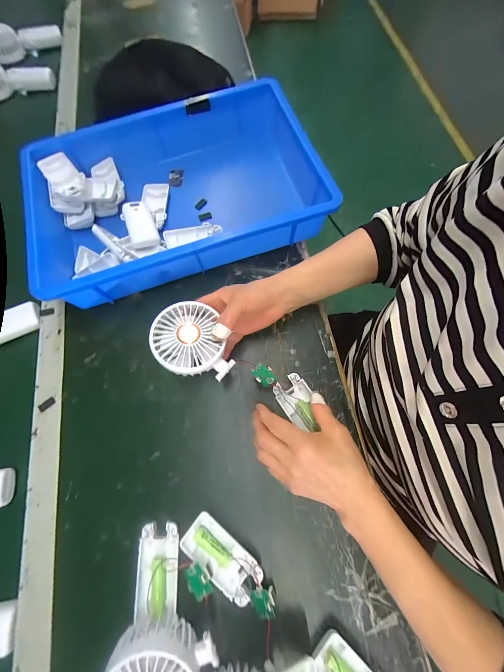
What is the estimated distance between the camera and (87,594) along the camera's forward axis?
0.288 metres

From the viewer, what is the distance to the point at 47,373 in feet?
1.177

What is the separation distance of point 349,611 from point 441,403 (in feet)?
0.871

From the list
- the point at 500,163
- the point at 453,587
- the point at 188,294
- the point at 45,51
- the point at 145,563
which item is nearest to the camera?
the point at 500,163

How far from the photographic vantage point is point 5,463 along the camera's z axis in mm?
494

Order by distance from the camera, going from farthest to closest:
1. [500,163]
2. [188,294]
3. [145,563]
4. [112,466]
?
[188,294], [112,466], [145,563], [500,163]

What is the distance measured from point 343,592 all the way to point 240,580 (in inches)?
4.52

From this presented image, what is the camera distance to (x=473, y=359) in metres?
0.177

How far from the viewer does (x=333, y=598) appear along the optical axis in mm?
273

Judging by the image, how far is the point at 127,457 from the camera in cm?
32.2

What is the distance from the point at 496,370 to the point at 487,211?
0.365ft

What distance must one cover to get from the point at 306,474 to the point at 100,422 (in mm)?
278

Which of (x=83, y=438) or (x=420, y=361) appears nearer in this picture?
(x=420, y=361)

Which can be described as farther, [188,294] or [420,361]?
[188,294]

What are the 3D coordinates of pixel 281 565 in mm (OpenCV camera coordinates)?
(34, 268, 287)

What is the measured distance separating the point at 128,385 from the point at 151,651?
263mm

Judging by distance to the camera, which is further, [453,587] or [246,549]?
[246,549]

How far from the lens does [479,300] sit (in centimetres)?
18.1

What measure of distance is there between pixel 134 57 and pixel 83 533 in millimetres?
760

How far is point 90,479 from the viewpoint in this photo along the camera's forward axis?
318 mm

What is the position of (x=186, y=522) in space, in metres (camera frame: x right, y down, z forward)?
(-0.078, 0.220, 0.291)

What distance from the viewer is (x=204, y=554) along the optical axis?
0.920 feet

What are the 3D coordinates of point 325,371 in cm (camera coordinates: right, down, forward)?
(10.3, 5.0, 34.5)
